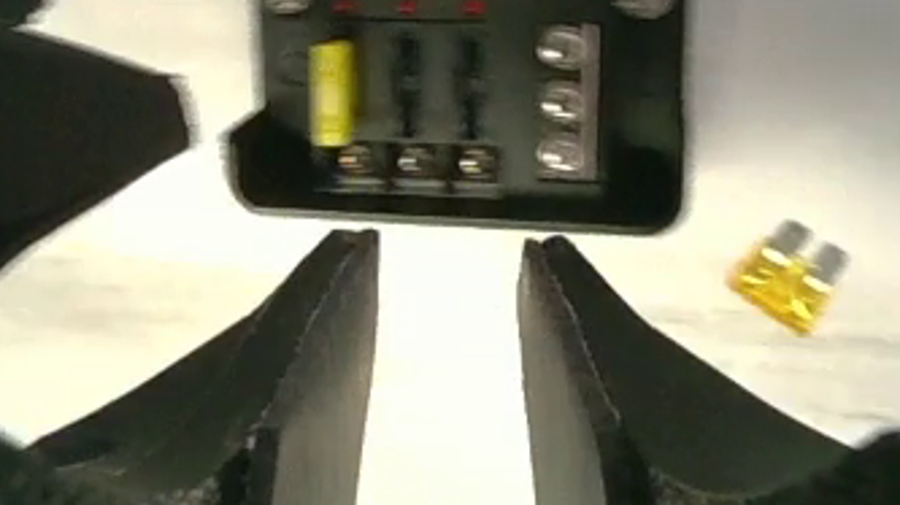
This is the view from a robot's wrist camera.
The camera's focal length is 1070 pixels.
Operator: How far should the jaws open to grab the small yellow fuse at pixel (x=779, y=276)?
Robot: around 2 cm
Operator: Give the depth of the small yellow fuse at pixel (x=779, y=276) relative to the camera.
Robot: around 22 cm
